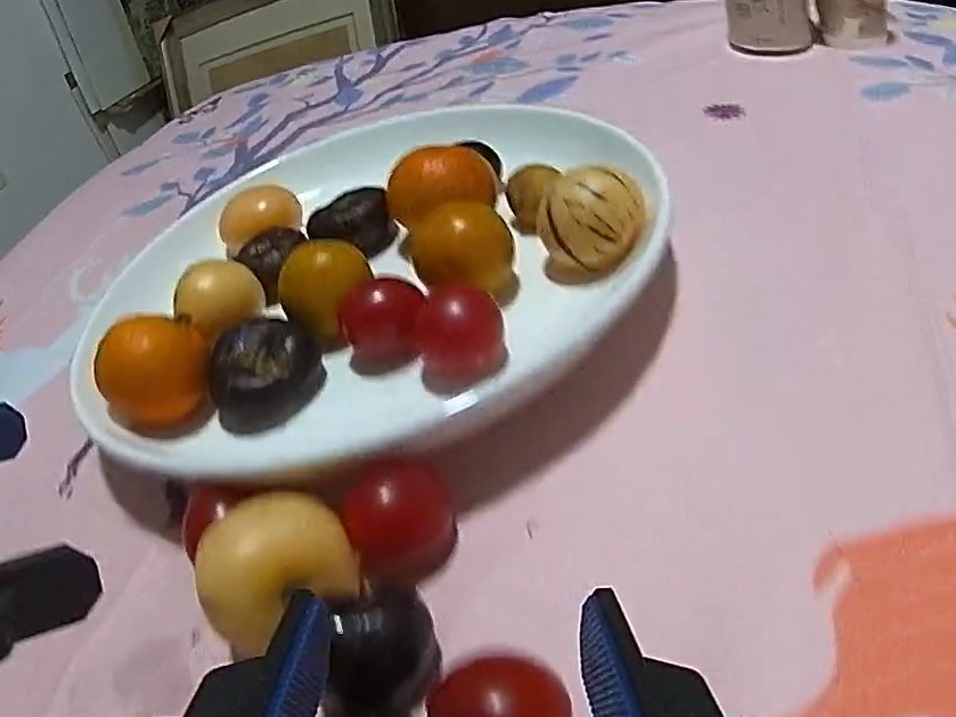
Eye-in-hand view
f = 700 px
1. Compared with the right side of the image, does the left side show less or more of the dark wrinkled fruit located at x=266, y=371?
more
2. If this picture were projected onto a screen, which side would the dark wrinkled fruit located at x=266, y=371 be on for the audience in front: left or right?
left
